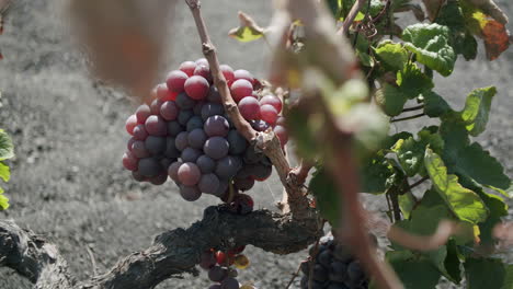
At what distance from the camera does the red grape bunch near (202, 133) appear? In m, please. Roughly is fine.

0.61m

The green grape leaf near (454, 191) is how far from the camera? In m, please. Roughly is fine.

0.61m

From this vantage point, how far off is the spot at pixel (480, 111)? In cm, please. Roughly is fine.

67cm

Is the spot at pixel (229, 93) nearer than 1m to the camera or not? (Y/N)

Y

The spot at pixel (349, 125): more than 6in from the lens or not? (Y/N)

Y

